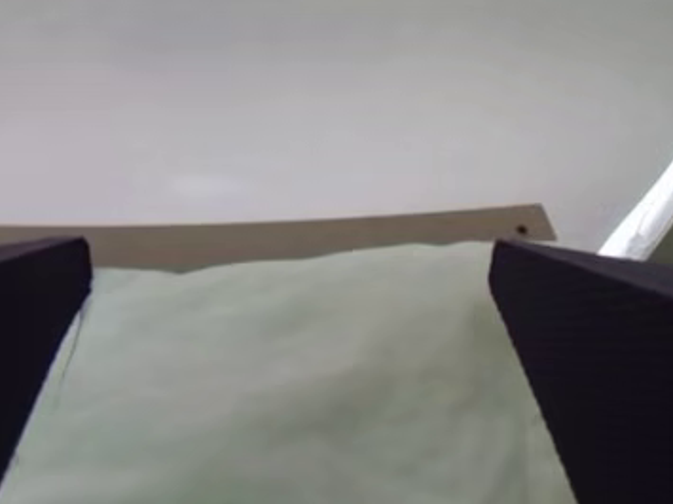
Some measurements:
Depth comparison of the point at [590, 235] and the white shirt at [273, 415]: the farther is the point at [590, 235].
The distance between the lens and the point at [349, 133] is 0.451 meters.
The distance separating the point at [349, 133] and the white shirt at [273, 415] is roughly 0.249 meters.
